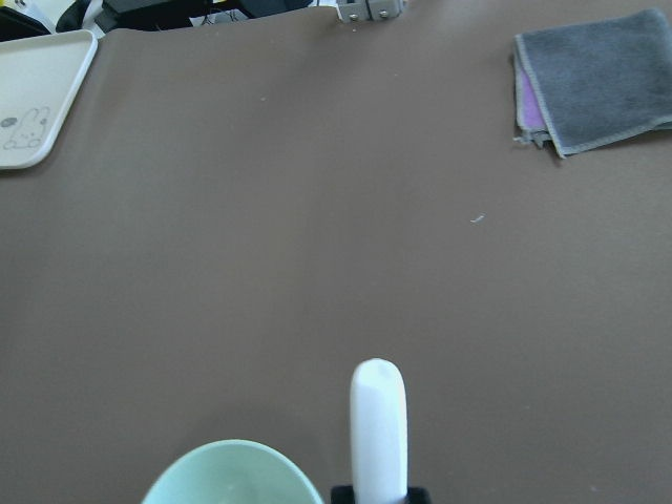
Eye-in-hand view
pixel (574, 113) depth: 396 mm
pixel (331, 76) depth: 501 mm
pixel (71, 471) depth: 389 mm
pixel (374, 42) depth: 505 mm
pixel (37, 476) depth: 396 mm
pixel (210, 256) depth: 444 mm
